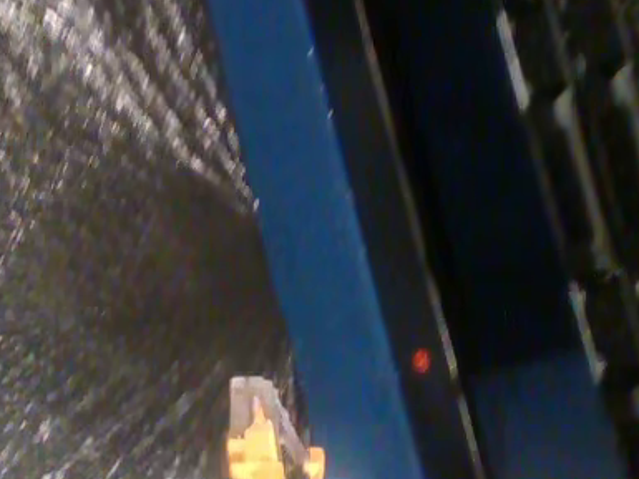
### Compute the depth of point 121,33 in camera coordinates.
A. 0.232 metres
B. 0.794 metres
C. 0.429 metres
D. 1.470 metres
C. 0.429 metres

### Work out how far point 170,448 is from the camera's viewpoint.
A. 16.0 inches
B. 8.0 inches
A. 16.0 inches

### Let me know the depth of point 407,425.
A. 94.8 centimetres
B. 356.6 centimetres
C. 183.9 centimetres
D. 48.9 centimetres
D. 48.9 centimetres

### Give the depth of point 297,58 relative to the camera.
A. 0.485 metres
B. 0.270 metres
A. 0.485 metres

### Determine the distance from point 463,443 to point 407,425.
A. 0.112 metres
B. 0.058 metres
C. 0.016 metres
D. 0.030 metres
D. 0.030 metres

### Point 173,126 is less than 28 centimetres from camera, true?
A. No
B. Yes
A. No

